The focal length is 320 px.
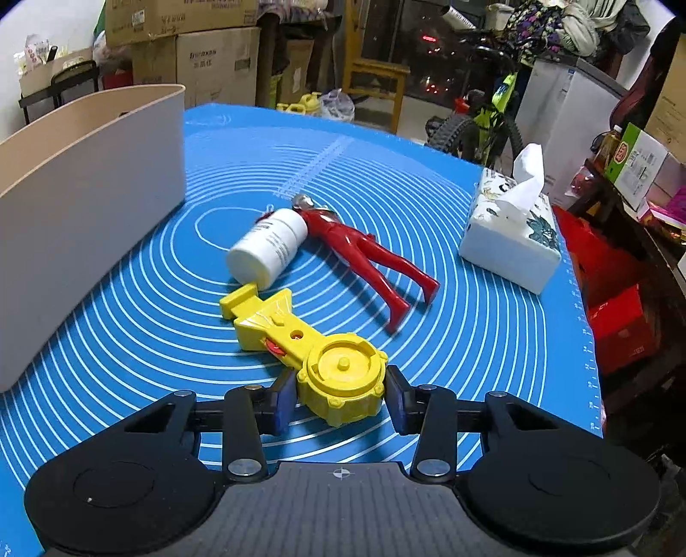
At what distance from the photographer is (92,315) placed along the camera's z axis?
0.192m

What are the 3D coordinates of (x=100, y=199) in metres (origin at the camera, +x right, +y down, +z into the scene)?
(-0.170, -0.072, 0.172)

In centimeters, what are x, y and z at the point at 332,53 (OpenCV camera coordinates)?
(-4.7, -146.1, 147.4)

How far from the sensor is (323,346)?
0.140 m

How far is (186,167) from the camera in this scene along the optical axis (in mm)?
345

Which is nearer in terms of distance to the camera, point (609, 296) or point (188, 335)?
point (188, 335)

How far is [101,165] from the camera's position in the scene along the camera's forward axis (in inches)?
6.19

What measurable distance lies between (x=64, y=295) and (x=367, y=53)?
292.9 cm

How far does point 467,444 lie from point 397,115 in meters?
1.942

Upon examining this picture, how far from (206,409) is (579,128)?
4.750 feet

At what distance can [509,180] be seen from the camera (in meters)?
0.309

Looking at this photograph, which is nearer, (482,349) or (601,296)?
(482,349)

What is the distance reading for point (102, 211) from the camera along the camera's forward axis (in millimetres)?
177

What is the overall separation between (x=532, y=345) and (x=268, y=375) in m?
0.205

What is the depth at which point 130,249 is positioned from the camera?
0.752ft

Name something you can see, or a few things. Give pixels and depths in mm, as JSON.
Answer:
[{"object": "yellow toy launcher", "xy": [309, 347], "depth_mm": 150}, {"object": "blue mat", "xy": [385, 181], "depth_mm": 368}, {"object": "tissue box", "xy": [509, 240], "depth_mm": 248}, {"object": "white pill bottle", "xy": [268, 247], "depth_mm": 210}]

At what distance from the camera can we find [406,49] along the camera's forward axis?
7.339 feet

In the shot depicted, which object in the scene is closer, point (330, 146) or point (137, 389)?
point (137, 389)
